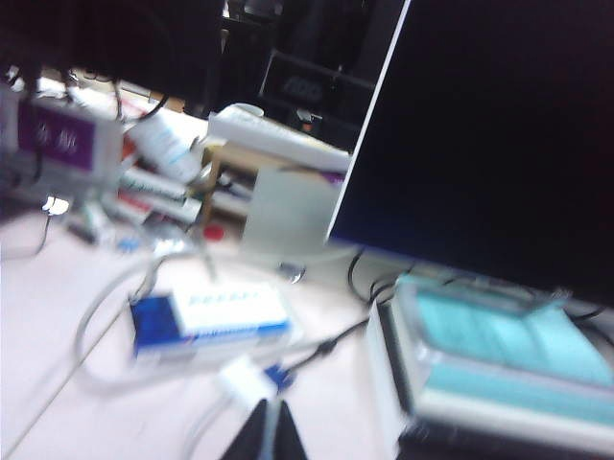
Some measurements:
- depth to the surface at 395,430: 17.4 in
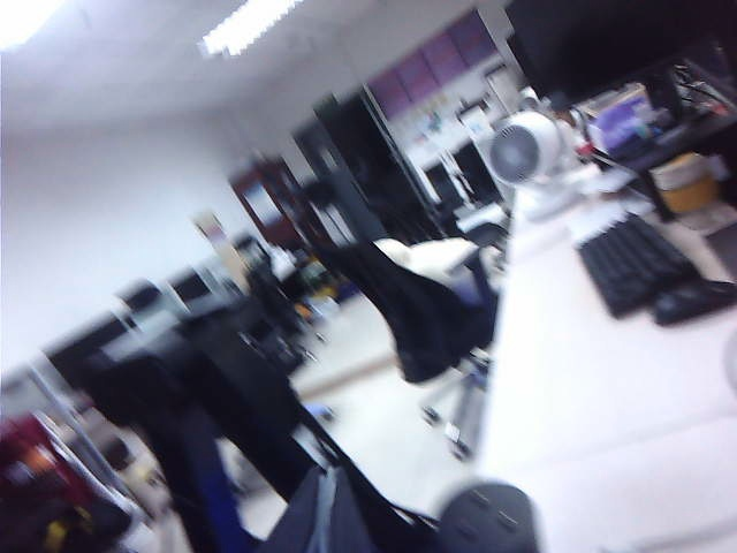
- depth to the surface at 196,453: 17.0 in
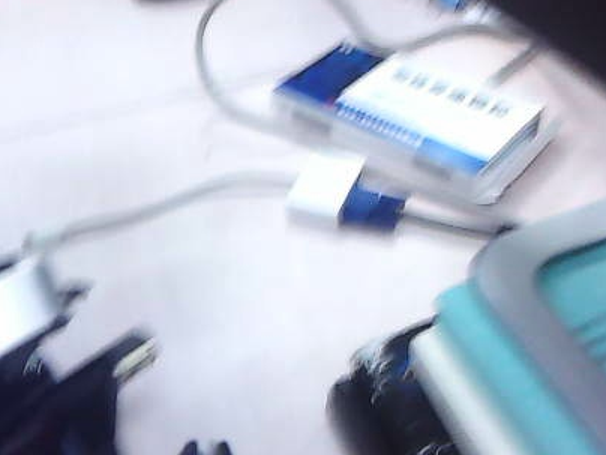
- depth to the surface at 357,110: 20.1 in
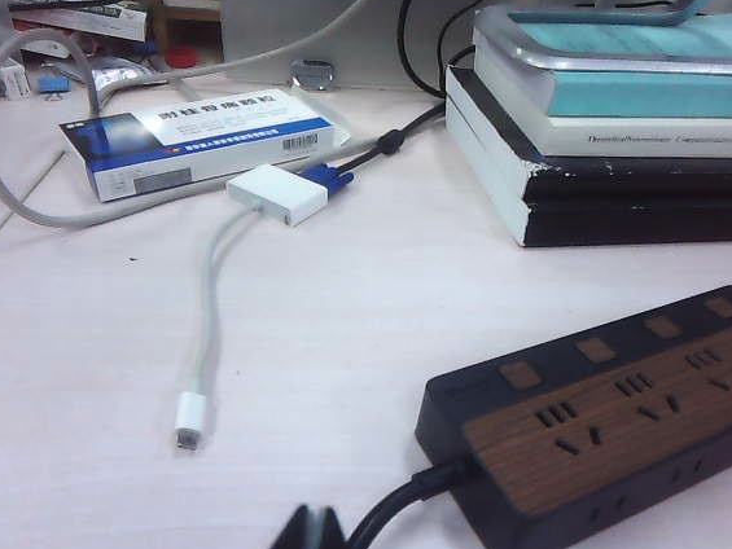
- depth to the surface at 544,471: 8.2 in
